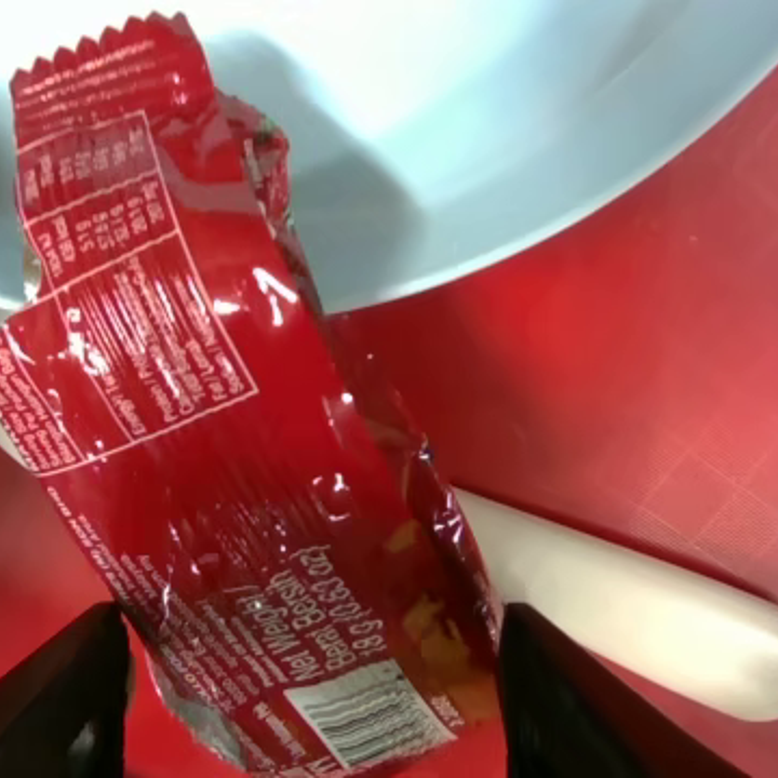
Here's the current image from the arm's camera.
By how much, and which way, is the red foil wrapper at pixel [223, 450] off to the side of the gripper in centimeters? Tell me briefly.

Looks like 0.9 cm to the left.

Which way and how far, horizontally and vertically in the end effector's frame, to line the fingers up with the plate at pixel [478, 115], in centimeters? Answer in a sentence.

Move the gripper 2.4 cm to the right and 6.4 cm up.

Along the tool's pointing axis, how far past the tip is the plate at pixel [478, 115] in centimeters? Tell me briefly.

3.7 cm along the approach axis.

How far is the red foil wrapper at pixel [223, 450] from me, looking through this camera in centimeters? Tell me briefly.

I'd say 7.6 cm.

